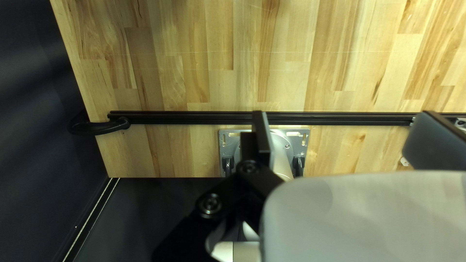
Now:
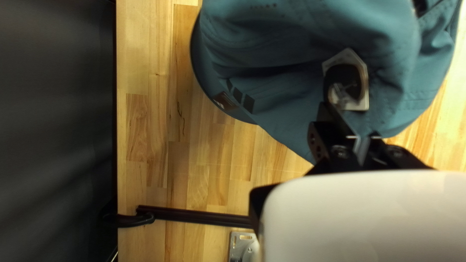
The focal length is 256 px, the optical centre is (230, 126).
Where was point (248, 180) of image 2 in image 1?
[231, 68]
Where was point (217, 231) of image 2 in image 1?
[203, 131]
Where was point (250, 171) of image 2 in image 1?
[232, 57]
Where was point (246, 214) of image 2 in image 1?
[233, 109]
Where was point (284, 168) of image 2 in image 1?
[273, 49]
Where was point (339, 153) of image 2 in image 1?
on the gripper
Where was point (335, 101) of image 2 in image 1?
moved
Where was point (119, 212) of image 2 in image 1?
[91, 121]
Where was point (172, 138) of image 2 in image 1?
[127, 23]
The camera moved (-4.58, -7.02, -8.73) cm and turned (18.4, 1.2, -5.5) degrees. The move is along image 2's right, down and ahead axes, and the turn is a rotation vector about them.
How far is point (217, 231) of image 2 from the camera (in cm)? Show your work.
Same point in image 1: (203, 131)
Lens distortion: small
With the camera's turn undone = (203, 131) rotated by (-18.4, -1.2, 5.5) degrees = (191, 214)
Disparity in x = 191 - 217 = -26 px
Pixels from centre = 191 - 230 = -39 px
Depth = (focal length * move right - pixels from centre * move ahead) / disparity = (256 * (-4.58) - (-39) * (-8.73)) / (-26) = (-1172.48 - 340.47) / (-26) = -1512.95 / (-26) = 58.2 cm
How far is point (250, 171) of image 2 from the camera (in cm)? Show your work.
Same point in image 1: (232, 57)
Lens distortion: small
With the camera's turn undone = (232, 57) rotated by (-18.4, -1.2, 5.5) degrees = (229, 141)
Disparity in y = 141 - 171 = -30 px
Pixels from centre = 141 - 126 = 15 px
Depth = (focal length * move down - pixels from centre * move ahead) / disparity = (256 * (-7.02) - 15 * (-8.73)) / (-30) = (-1797.12 - (-130.95)) / (-30) = -1666.17 / (-30) = 55.5 cm
